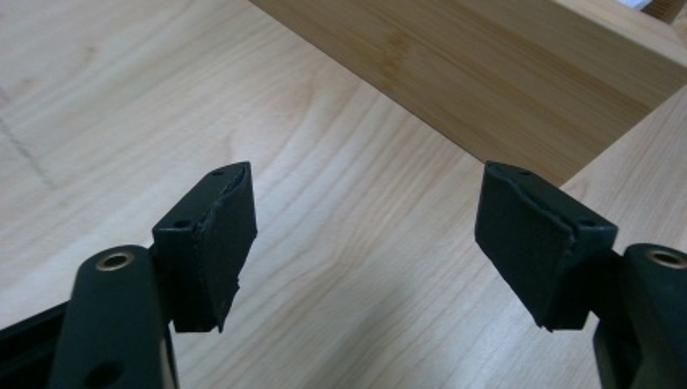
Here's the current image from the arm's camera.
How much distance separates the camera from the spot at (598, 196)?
15.8 cm.
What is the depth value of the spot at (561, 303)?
7.4 cm.
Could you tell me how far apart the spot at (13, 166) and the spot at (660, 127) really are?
30.7 cm.
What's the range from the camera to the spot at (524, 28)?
11.0 cm.
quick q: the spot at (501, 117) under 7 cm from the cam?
No.
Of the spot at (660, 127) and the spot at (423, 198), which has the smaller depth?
The spot at (423, 198).
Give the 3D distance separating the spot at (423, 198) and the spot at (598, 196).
8.1 cm.
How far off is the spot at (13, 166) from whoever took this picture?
15.0 cm.
